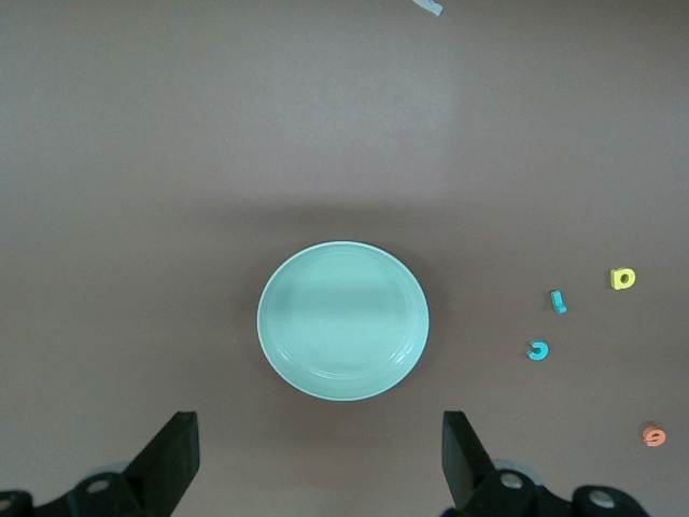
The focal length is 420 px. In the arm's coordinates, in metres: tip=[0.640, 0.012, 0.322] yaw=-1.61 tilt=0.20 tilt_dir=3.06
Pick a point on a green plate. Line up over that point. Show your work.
Green plate: at (342, 320)
Spot straight below the gripper: (339, 242)
Gap right in the picture ≈ 0.000 m
Gap up in the picture ≈ -0.099 m
Picture right, in the arm's axes = (cos(yaw), sin(yaw)) = (cos(-1.61), sin(-1.61)) = (-0.039, -0.999)
Picture up, in the arm's axes = (-sin(yaw), cos(yaw)) = (0.999, -0.039)
Move = gap right × picture right + gap up × picture up = 0.000 × (-0.039, -0.999) + (-0.099) × (0.999, -0.039) = (-0.099, 0.004) m
Target = tip + move = (0.640, 0.012) + (-0.099, 0.004) = (0.541, 0.016) m
Length of the move = √((-0.099)² + 0.004²) = 0.099 m
Lined up already (within 0.02 m)? 0.099 ≥ 0.02, so no
